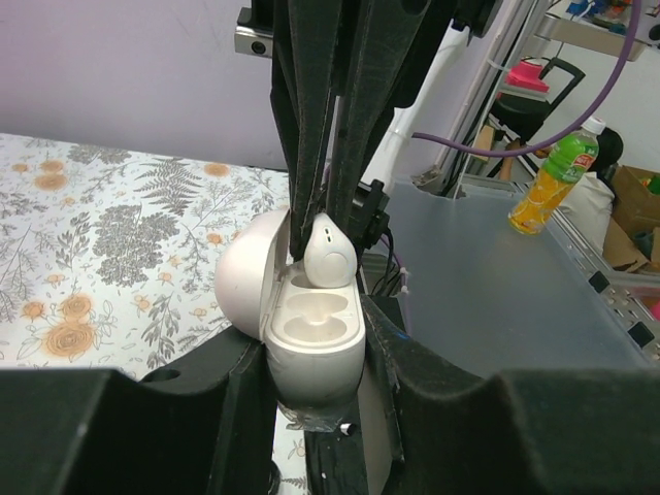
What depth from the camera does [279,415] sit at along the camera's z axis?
39.4 cm

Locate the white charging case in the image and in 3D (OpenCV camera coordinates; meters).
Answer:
(309, 330), at (-0.003, 0.018, 0.093)

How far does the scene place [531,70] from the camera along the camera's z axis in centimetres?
128.9

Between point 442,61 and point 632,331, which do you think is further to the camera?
point 632,331

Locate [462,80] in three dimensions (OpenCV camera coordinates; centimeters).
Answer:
(24.3, -29.4, 69.3)

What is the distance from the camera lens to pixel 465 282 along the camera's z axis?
61.2cm

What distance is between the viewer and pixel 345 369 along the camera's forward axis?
3.50 inches

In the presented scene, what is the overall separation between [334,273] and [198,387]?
5.9 cm

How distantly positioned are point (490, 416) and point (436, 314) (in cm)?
53.8

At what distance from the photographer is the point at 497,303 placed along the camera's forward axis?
592mm

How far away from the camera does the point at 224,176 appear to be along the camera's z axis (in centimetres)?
67.0

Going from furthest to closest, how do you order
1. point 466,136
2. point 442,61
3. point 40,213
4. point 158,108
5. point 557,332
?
1. point 466,136
2. point 158,108
3. point 557,332
4. point 40,213
5. point 442,61

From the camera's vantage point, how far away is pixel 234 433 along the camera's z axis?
2.40 inches

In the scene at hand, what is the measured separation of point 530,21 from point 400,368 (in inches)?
27.96

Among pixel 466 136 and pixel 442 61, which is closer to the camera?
pixel 442 61

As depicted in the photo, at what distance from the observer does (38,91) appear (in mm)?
628

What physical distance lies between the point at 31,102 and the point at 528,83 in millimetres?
1343

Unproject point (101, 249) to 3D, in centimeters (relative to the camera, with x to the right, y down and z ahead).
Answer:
(-27.3, -0.3, 49.7)
